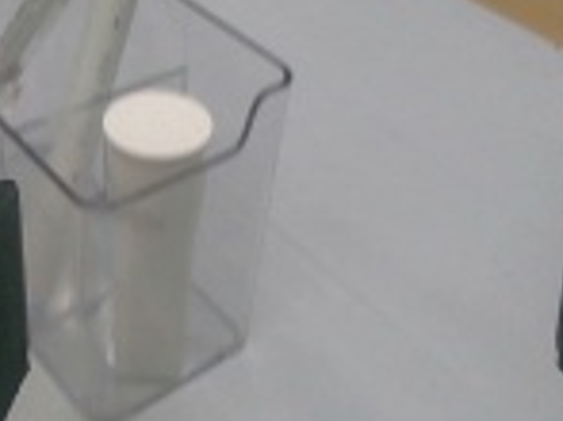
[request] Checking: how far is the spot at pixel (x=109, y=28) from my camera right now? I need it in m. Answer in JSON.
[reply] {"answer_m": 0.231}
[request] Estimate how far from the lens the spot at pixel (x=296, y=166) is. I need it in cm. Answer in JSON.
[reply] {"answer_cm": 34.2}
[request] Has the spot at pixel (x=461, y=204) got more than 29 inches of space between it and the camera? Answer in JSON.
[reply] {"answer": false}
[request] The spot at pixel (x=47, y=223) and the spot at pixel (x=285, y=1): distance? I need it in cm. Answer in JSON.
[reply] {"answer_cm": 28.0}
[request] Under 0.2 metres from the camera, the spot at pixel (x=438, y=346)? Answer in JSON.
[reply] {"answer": false}
